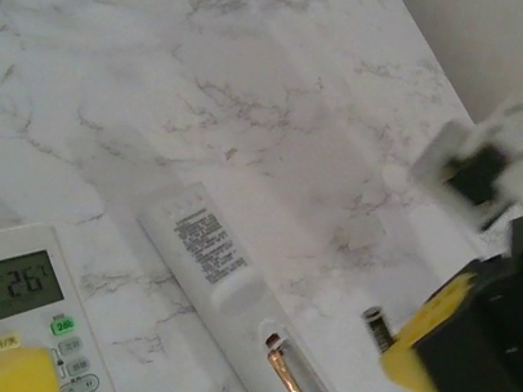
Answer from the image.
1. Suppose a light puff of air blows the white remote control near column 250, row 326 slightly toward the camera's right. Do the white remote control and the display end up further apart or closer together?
Further apart
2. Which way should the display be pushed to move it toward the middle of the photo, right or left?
Right
